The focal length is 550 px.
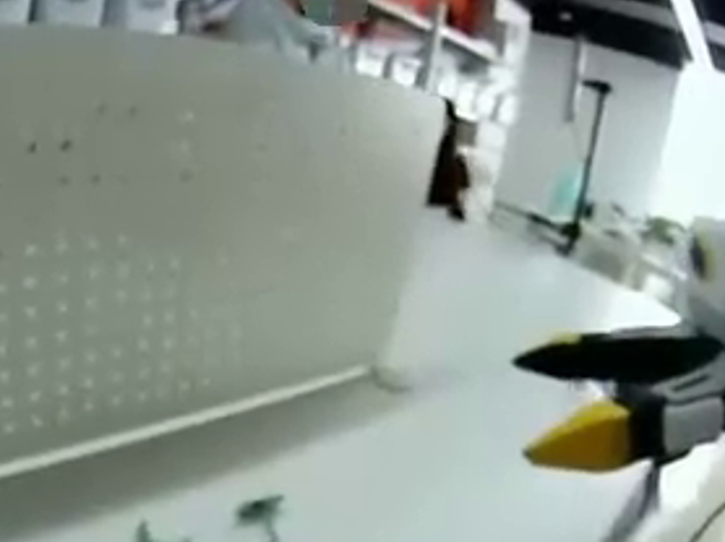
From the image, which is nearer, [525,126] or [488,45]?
[488,45]

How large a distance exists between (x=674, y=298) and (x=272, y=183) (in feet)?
10.503

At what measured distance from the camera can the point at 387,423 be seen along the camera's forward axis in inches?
24.93

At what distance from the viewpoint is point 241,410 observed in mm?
579

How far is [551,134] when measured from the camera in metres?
4.931

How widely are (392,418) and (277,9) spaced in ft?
4.983

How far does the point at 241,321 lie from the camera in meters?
0.537

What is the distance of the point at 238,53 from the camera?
0.433 m

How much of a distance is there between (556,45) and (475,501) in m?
5.372

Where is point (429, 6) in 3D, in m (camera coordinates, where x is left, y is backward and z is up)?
(-0.681, -4.276, 2.210)

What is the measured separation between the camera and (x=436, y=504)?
0.512 metres

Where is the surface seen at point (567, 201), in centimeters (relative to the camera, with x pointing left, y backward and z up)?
(-92.9, -237.0, 33.7)

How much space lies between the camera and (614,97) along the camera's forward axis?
480.8 cm

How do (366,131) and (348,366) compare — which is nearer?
(366,131)

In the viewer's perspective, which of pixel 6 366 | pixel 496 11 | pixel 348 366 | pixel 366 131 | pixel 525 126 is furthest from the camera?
pixel 525 126

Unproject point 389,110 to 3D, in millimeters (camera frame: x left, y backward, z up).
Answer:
(-37, -597, 176)

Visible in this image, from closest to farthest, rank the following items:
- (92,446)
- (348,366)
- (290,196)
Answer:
1. (92,446)
2. (290,196)
3. (348,366)

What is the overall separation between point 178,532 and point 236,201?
0.289 metres

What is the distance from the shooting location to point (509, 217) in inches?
91.75

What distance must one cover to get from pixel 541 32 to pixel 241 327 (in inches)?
218.07

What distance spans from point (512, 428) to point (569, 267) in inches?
52.61

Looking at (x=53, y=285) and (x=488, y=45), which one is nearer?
(x=53, y=285)

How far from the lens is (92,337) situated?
0.415 metres
